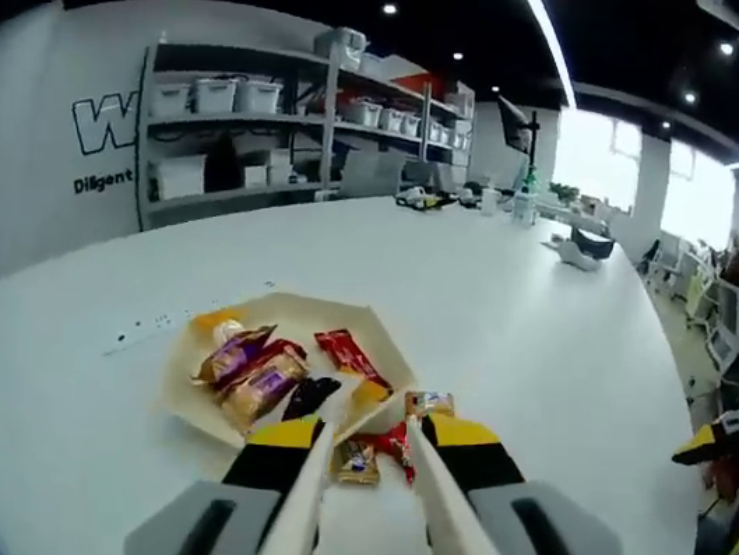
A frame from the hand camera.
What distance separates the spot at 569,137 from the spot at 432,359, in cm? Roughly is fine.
572 centimetres.
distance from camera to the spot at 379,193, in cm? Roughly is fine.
219 centimetres.
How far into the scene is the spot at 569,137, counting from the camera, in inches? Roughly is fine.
156 inches.
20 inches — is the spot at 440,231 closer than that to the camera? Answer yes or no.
No.
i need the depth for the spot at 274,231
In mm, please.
688 millimetres.
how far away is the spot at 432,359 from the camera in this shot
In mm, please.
280 millimetres.
